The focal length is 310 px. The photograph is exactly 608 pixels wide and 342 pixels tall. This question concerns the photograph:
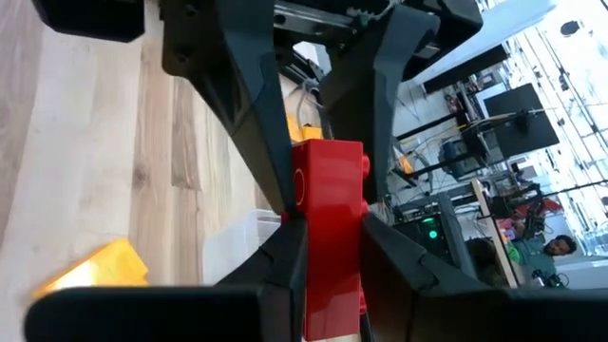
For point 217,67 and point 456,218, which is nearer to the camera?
point 217,67

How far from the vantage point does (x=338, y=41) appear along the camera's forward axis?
5.79 inches

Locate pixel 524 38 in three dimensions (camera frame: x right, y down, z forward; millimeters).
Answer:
(3002, -1810, 4157)

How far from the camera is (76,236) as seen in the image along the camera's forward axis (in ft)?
0.87

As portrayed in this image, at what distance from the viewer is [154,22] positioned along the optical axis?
0.42 meters

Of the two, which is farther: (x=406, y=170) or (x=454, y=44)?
(x=406, y=170)

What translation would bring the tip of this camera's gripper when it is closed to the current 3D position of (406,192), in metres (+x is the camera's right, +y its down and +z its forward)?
(1.210, 0.225, 3.573)

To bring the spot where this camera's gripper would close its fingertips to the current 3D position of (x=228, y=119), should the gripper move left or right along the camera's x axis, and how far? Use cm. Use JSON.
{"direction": "left", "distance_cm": 3.8}

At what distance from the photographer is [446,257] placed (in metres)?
2.71

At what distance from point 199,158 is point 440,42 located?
31.7 centimetres

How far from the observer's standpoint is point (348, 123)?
0.14m

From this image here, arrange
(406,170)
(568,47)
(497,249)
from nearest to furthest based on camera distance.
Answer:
(497,249)
(406,170)
(568,47)

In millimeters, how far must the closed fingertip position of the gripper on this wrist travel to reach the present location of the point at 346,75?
70

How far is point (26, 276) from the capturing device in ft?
0.76

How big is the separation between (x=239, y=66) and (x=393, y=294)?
2.99 inches

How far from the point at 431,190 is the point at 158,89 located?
3.72 meters

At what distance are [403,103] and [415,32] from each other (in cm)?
471.5

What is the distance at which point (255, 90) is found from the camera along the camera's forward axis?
0.10 m

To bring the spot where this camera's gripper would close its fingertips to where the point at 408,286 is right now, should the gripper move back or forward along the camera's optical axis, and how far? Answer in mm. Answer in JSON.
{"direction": "back", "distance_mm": 47}

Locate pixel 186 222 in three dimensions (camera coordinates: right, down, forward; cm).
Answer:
(-13.4, 5.8, 35.3)

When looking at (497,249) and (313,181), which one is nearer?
(313,181)

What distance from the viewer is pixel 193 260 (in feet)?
1.13

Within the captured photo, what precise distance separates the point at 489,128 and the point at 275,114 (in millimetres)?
3362

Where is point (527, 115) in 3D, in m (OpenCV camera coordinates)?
(2.008, -0.506, 2.747)

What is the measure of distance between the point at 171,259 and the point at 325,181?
0.28 m

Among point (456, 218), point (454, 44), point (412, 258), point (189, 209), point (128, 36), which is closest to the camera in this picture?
point (412, 258)

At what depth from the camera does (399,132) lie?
3.96 m
